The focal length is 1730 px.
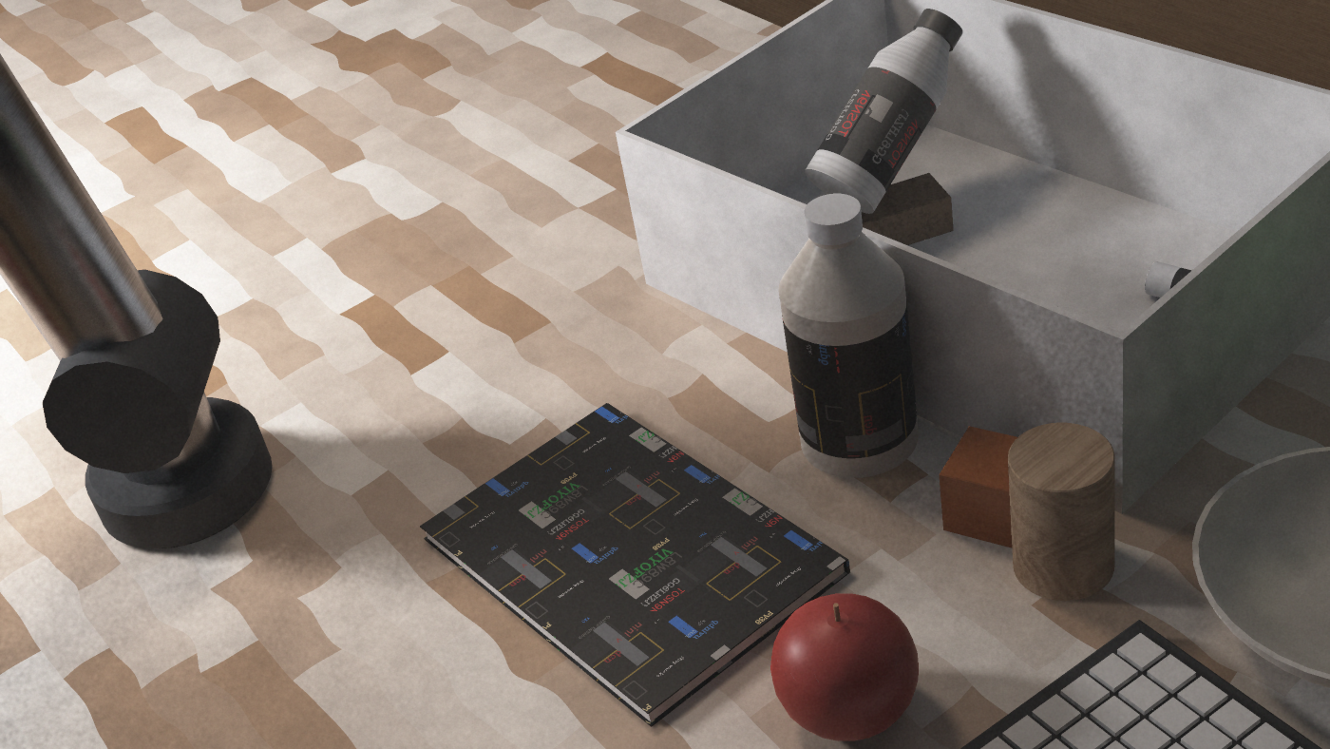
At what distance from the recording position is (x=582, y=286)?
118.9 cm

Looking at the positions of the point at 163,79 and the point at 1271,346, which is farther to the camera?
the point at 163,79

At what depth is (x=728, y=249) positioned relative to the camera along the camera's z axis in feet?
3.553

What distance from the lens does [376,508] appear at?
104.1 centimetres

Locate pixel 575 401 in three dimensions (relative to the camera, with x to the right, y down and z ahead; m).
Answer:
(-0.056, 0.017, 1.091)

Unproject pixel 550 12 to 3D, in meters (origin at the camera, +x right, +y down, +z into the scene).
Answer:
(-0.101, -0.318, 1.526)

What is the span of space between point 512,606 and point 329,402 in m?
0.248

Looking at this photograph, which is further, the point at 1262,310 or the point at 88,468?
the point at 88,468

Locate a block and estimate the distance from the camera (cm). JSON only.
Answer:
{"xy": [978, 488], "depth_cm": 91.6}

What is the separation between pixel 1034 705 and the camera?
0.830 m

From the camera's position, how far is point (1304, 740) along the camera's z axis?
0.790 m

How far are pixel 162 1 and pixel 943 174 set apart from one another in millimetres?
852

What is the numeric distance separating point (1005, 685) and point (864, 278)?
0.738ft

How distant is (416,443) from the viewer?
1.084 m

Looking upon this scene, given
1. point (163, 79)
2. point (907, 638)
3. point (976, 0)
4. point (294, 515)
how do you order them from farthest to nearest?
point (163, 79) → point (976, 0) → point (294, 515) → point (907, 638)

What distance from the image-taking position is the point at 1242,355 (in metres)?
0.972

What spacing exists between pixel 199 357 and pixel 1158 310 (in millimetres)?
541

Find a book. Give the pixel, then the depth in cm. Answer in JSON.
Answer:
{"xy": [634, 559], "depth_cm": 95.6}

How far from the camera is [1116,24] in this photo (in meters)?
2.803
